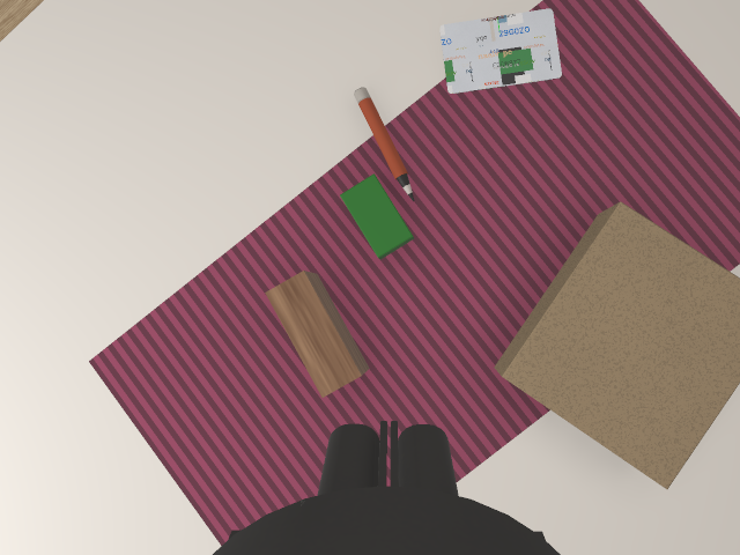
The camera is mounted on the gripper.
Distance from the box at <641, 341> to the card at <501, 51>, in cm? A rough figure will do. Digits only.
24
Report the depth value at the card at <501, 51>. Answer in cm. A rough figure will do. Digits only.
43
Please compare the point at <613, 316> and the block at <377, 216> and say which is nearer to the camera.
point at <613, 316>
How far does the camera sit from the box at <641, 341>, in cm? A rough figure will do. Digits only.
36
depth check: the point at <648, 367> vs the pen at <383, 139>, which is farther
pen at <383, 139>
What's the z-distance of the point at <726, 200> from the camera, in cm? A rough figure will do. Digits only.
40
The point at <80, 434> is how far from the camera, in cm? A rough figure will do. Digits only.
46
